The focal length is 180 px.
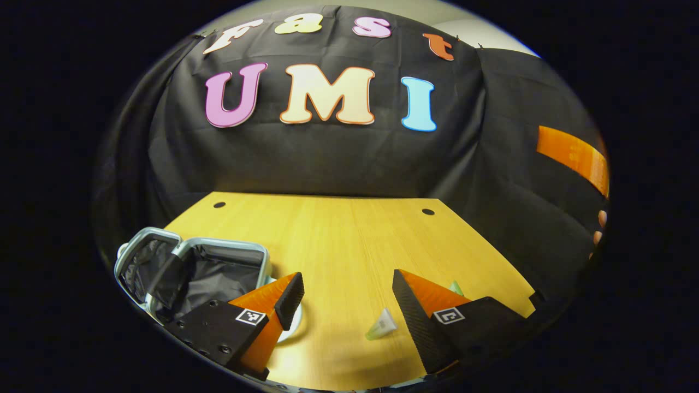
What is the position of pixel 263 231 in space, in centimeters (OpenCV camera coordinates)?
(-24.6, 10.7, 45.3)

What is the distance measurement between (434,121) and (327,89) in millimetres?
458

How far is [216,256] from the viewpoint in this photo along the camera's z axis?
28.4 cm

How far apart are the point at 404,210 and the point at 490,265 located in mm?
403

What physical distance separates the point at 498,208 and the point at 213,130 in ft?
4.436

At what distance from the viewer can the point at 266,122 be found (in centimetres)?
54.1

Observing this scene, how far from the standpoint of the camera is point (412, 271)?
35.6 centimetres

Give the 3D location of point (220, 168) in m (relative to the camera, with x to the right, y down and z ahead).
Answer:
(-0.564, -0.153, 0.608)

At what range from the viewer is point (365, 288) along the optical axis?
309mm

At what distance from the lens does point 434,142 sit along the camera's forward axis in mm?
654

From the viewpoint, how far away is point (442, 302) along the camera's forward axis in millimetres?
78

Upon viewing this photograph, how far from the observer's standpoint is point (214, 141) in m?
0.536

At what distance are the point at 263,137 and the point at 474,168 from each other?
0.981 meters

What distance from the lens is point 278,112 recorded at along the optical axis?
528mm

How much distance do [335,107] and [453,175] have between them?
634mm

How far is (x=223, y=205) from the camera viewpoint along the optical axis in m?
0.557

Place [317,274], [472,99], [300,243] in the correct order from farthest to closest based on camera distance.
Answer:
[472,99] → [300,243] → [317,274]

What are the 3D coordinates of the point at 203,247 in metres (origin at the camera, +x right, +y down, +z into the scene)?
(-0.323, 0.123, 0.274)

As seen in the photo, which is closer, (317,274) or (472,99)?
(317,274)

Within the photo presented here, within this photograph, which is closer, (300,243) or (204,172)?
(300,243)

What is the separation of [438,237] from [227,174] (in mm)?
865

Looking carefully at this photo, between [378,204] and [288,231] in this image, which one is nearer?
[288,231]

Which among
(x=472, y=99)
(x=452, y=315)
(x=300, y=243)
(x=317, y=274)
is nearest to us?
(x=452, y=315)
